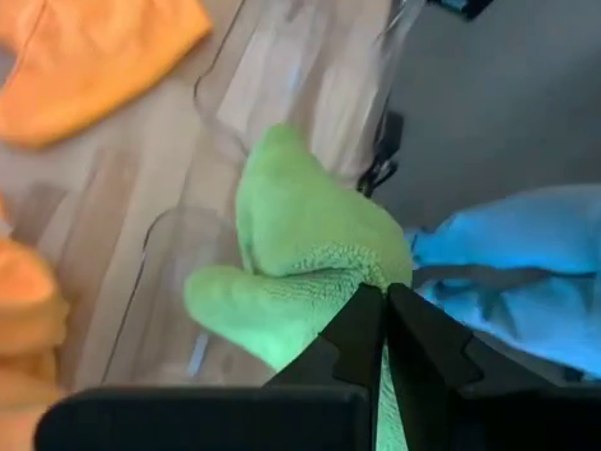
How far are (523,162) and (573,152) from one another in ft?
0.958

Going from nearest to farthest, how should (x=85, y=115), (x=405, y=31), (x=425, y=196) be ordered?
1. (x=85, y=115)
2. (x=405, y=31)
3. (x=425, y=196)

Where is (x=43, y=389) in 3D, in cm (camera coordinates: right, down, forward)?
(-20.8, 13.4, 35.8)

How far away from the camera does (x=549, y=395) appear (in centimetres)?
3.3

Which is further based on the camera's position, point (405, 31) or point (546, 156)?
point (546, 156)

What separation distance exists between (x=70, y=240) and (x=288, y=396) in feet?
1.441

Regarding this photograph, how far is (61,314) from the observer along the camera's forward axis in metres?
0.370

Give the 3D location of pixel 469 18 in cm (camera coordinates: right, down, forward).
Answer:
(33.8, -41.5, 79.2)

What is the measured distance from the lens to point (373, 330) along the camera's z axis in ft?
0.249

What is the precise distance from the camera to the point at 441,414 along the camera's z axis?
0.196ft

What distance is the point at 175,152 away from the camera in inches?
17.76

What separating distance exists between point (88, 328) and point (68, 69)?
25.2 centimetres

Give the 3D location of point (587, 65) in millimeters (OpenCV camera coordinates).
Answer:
(1362, -761, 1809)

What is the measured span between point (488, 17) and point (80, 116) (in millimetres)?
1820

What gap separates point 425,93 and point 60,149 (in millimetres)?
1428

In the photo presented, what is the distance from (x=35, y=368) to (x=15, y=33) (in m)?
0.313

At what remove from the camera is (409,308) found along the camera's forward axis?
3.36 inches

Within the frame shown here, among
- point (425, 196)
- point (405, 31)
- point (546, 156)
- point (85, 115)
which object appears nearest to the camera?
point (85, 115)

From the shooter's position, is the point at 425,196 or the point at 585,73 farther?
the point at 585,73

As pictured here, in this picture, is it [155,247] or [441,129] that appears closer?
[155,247]

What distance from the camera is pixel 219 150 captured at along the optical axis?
18.20 inches

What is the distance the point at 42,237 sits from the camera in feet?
1.353

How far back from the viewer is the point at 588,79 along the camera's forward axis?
70.76 inches
